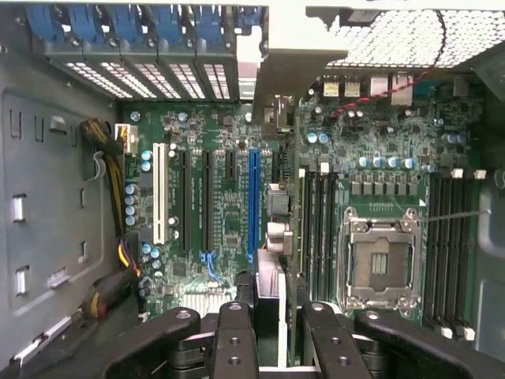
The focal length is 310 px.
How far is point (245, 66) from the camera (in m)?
0.186
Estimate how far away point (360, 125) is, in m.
0.276
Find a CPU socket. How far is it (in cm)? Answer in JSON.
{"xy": [379, 268], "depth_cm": 28.1}
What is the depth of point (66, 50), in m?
0.164
